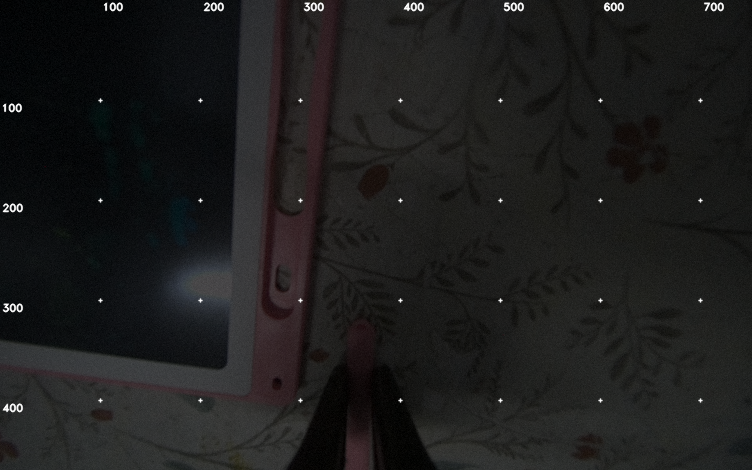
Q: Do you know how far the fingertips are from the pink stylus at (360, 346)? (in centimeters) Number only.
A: 1.5
